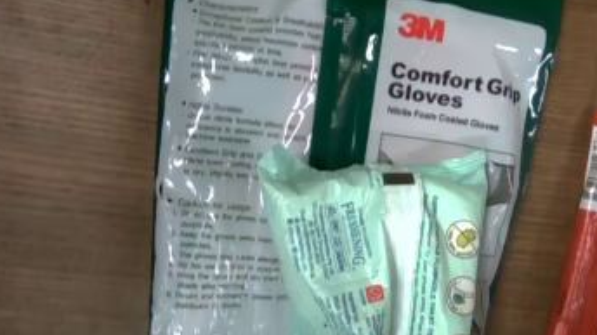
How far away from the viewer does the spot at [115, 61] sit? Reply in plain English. Its depth is about 22.0 cm.
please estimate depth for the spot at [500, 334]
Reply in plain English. Depth: 21.6 cm.
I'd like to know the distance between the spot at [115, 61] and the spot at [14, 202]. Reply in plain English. About 6.3 cm.
